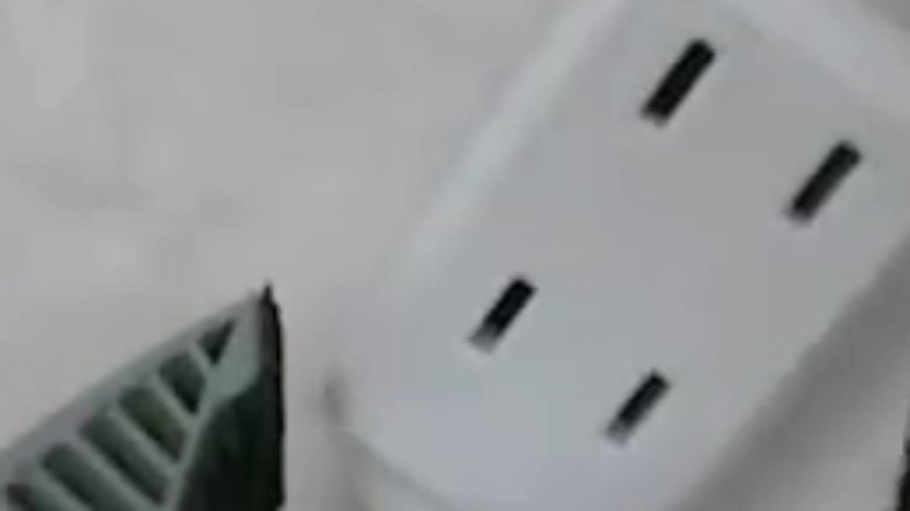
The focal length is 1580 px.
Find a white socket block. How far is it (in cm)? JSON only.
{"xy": [656, 243], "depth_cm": 13.3}
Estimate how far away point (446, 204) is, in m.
0.137
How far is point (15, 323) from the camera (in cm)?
15.2
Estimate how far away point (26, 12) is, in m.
0.144
